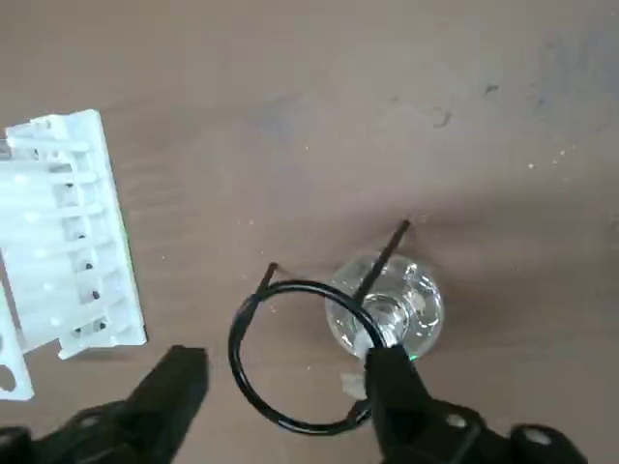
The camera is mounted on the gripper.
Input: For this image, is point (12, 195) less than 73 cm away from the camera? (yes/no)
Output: Yes
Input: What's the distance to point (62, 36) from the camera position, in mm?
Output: 325 mm
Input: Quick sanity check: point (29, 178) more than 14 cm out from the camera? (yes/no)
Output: Yes
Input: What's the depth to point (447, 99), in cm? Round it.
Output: 25 cm
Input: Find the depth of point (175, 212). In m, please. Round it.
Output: 0.33 m
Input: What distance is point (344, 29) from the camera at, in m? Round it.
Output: 0.26 m
